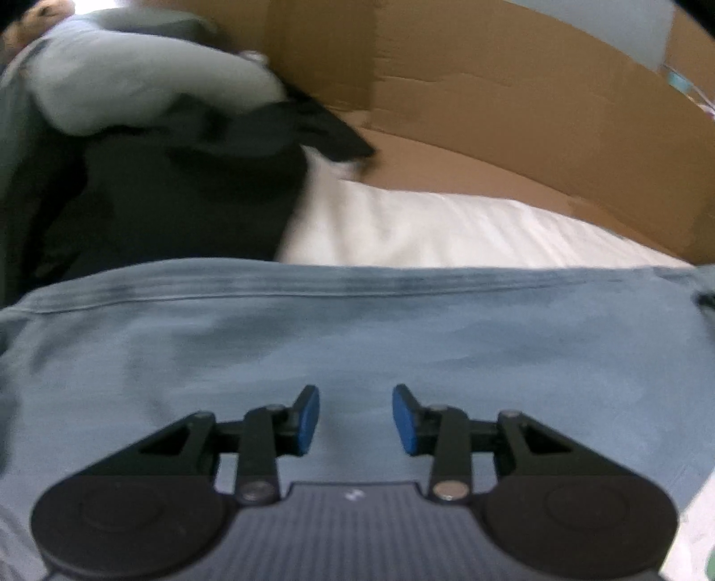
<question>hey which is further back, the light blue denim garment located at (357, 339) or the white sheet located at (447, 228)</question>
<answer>Looks like the white sheet.</answer>
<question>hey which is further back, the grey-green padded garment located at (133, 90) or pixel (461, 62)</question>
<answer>Looks like pixel (461, 62).</answer>
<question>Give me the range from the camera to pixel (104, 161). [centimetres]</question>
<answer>Estimated at 16 cm.</answer>
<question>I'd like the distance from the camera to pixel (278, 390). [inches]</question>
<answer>Its depth is about 6 in.</answer>
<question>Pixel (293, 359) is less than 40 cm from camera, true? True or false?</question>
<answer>true</answer>
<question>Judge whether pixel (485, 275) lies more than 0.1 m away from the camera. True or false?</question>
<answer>true</answer>
